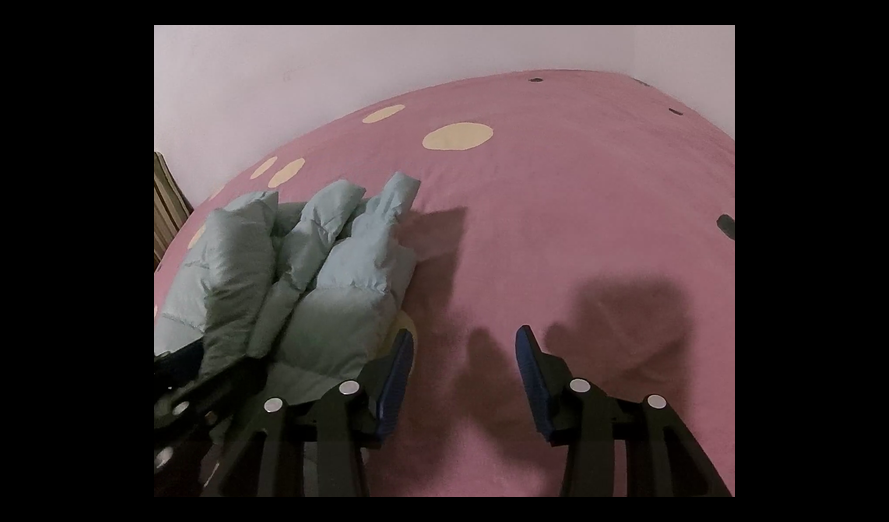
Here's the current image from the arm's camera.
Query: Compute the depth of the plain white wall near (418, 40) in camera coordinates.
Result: 57.3 cm
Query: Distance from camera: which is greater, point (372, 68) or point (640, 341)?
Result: point (372, 68)
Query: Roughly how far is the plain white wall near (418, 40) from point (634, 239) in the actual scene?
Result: 75.9 cm
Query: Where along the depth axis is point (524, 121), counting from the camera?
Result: 37.9 cm
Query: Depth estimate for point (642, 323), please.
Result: 14.0 cm
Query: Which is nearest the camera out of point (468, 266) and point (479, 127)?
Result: point (468, 266)
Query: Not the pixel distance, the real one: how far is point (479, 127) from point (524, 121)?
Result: 7.2 cm
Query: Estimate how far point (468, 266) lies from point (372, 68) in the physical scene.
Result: 73.8 cm
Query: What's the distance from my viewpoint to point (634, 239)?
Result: 18.6 cm
